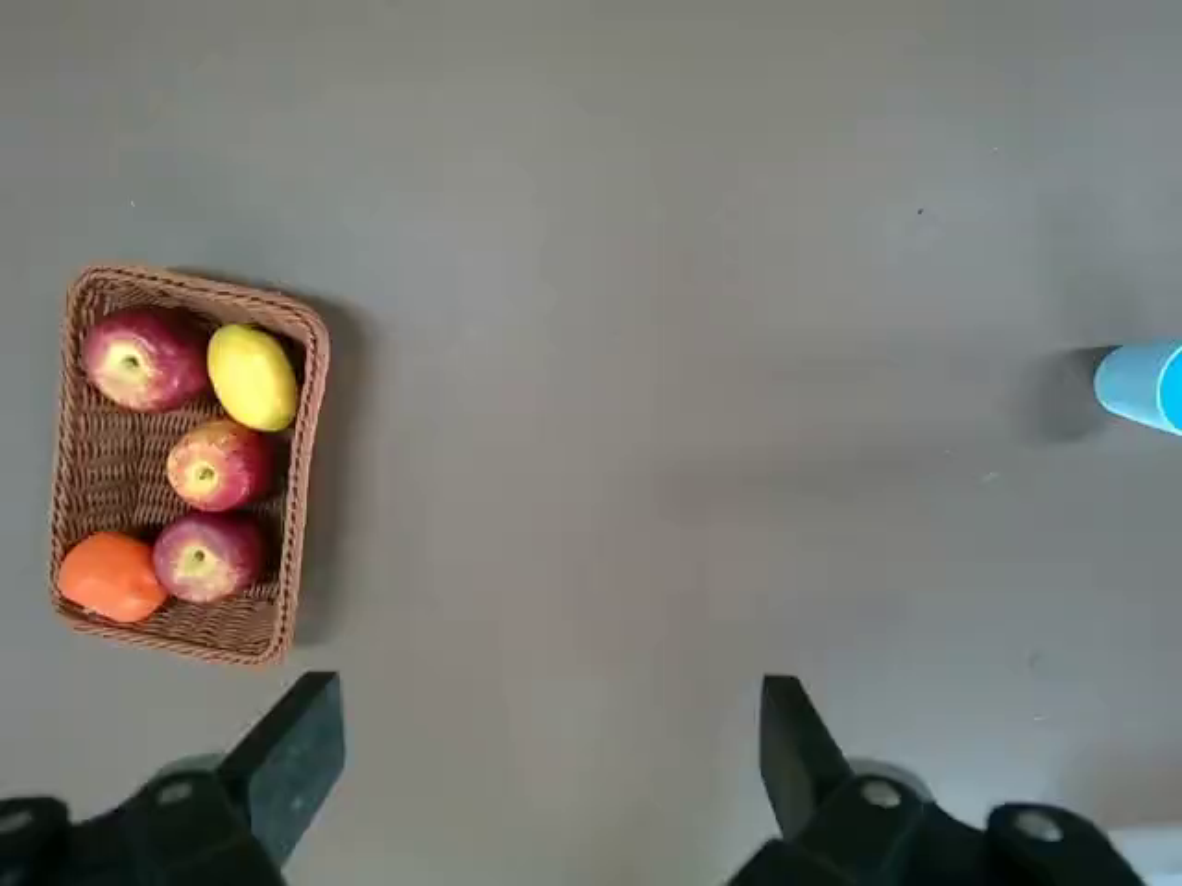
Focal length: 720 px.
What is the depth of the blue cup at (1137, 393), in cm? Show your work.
Physical size ≈ 5.8 cm
Opposite edges: (1137, 346), (1137, 421)
Size in pixels = 421 - 346 = 75 px
Distance from the camera = focal length * physical size / size in pixels = 720 * 5.8 / 75 = 55.7 cm
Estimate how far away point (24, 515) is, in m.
0.615
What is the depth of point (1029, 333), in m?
0.575
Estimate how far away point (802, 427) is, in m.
0.592
